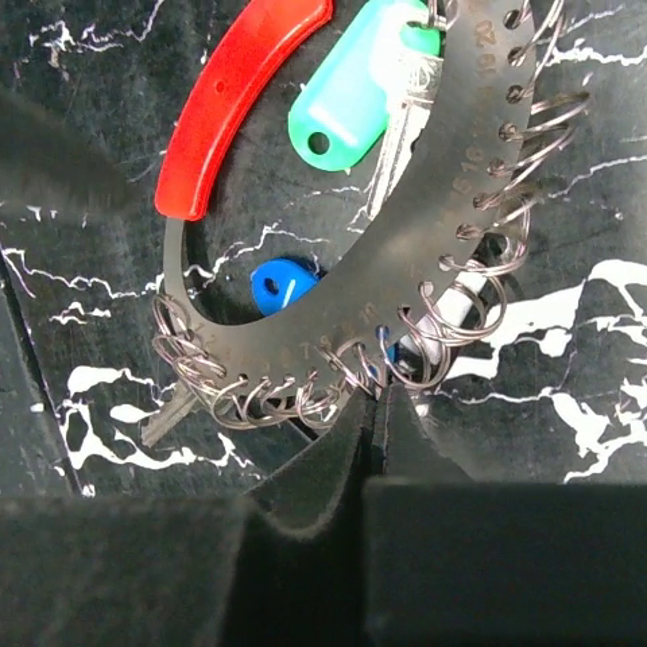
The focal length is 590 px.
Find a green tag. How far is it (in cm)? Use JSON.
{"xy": [339, 113], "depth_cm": 14.9}
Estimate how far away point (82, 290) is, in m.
0.200
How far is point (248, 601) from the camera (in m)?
0.036
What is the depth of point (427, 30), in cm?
14.0
